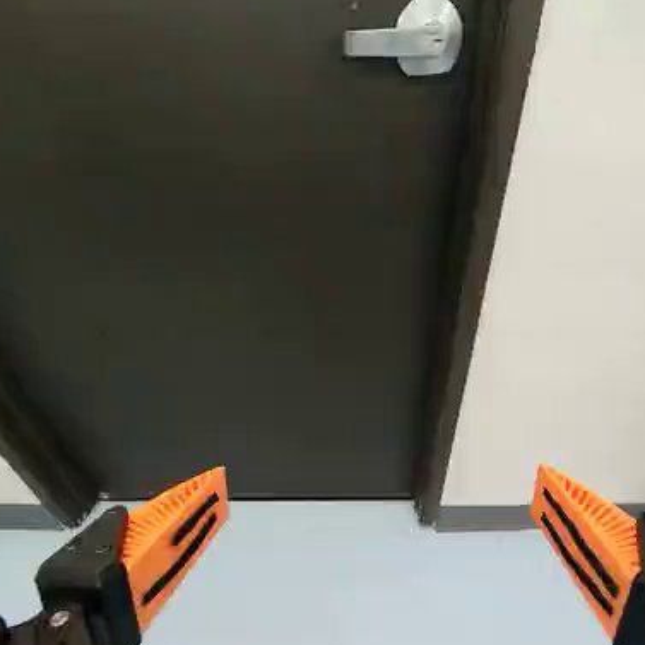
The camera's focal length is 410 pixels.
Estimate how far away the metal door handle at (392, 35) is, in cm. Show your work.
Real size ≈ 14.2 cm
Opposite edges: (344, 35), (461, 35)
Size in the image = 461 - 344 = 117 px
Distance = focal length * real size / size in the image = 410 * 14.2 / 117 = 49.8 cm
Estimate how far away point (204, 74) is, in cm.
53.3
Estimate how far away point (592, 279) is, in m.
0.660
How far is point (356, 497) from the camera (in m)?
1.125
